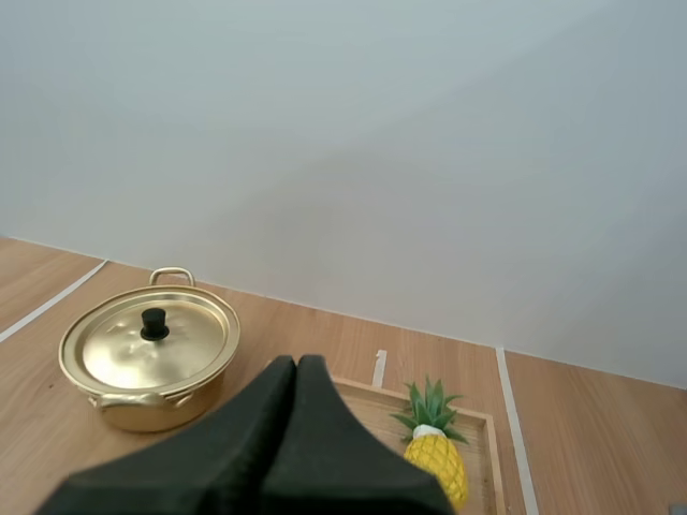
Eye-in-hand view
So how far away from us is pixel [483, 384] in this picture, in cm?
52.6
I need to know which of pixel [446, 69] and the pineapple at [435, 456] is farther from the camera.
pixel [446, 69]
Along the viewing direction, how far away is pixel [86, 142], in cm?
55.8
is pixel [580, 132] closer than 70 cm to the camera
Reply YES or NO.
YES
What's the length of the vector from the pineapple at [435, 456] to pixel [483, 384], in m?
0.201
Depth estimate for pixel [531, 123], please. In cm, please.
44.2
